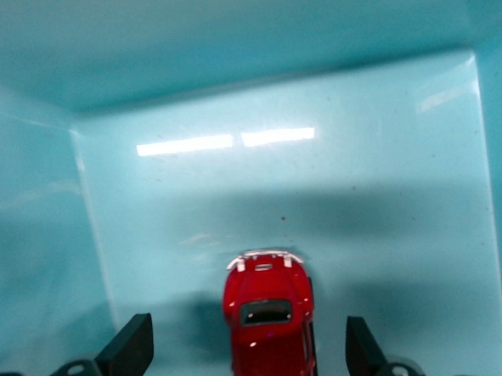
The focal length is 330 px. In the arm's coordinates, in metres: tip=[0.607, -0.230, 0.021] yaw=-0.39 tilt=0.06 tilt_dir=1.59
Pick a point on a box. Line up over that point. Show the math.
Box: pixel (171, 213)
Where the gripper would land: (252, 324)
Offset right in the picture ~ -0.045 m
Offset up in the picture ~ 0.054 m
Picture right, in the arm's axes = (cos(yaw), sin(yaw)) = (cos(-0.39), sin(-0.39)) = (0.925, -0.380)
Picture up, in the arm's axes = (-sin(yaw), cos(yaw)) = (0.380, 0.925)
Move = offset right * picture right + offset up * picture up = -0.045 * (0.925, -0.380) + 0.054 * (0.380, 0.925) = (-0.021, 0.067) m
Target = tip + move = (0.607, -0.230) + (-0.021, 0.067) = (0.586, -0.163) m
Length of the move = sqrt((-0.021)**2 + 0.067**2) = 0.070 m
Lined up to begin with (within 0.02 m)? 0.070 >= 0.02, so no
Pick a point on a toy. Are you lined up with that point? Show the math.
Toy: pixel (270, 326)
Where the gripper would land: (252, 324)
Offset right in the picture ~ 0.009 m
Offset up in the picture ~ 0.007 m
Picture right, in the arm's axes = (cos(yaw), sin(yaw)) = (cos(-0.39), sin(-0.39)) = (0.925, -0.380)
Picture up, in the arm's axes = (-sin(yaw), cos(yaw)) = (0.380, 0.925)
Move = offset right * picture right + offset up * picture up = 0.009 * (0.925, -0.380) + 0.007 * (0.380, 0.925) = (0.011, 0.003) m
Target = tip + move = (0.607, -0.230) + (0.011, 0.003) = (0.618, -0.227) m
Length of the move = sqrt(0.011**2 + 0.003**2) = 0.011 m
Lined up (within 0.02 m)? 0.011 < 0.02, so yes
